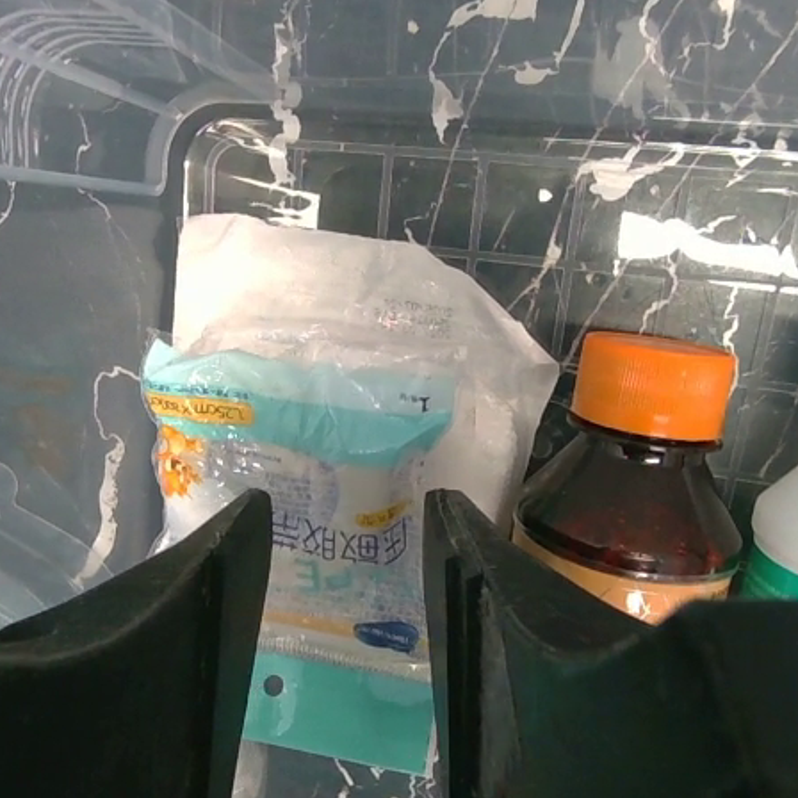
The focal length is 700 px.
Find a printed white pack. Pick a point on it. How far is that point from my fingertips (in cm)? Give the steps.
Where the fingertips would meet: at (346, 502), depth ≈ 14.9 cm
Printed white pack: at (341, 373), depth ≈ 14.7 cm
Ahead = object depth − fingertip depth = 14.7 − 14.9 = -0.2 cm
Right of the fingertips ≈ -0.1 cm
Down from the fingertips ≈ -2.7 cm
Distance = √(ahead² + right² + down²) = √((-0.2)² + (-0.1)² + (-2.7)²) = 2.7 cm
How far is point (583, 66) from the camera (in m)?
0.150
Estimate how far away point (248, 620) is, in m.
0.117
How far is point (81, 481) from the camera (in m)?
0.204
